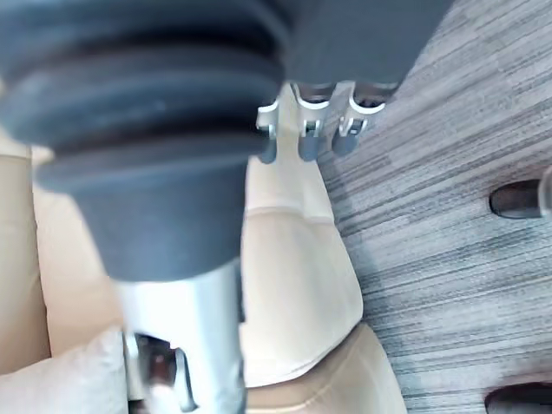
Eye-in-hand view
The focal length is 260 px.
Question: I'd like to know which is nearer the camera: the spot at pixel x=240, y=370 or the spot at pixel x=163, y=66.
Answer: The spot at pixel x=163, y=66

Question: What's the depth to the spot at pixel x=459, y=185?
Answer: 50.0 centimetres

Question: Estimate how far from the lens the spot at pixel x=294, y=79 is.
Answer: 7.7 centimetres

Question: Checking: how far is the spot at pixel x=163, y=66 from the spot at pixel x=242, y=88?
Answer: 1.5 centimetres

